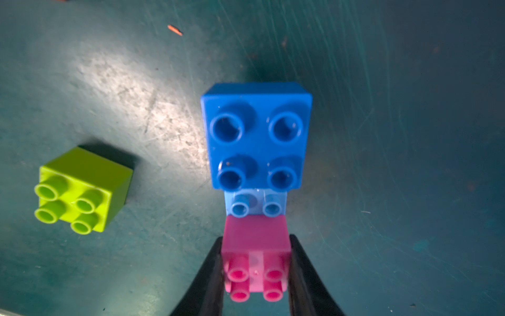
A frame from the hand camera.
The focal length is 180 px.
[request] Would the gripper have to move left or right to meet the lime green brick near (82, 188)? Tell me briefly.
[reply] Left for the lime green brick near (82, 188).
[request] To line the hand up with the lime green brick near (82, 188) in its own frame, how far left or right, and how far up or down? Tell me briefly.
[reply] Move the gripper 3.5in left and 1.4in up.
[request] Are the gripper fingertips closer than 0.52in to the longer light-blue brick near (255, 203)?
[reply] No
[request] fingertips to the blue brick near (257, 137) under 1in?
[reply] No
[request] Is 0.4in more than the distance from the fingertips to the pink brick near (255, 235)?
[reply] No
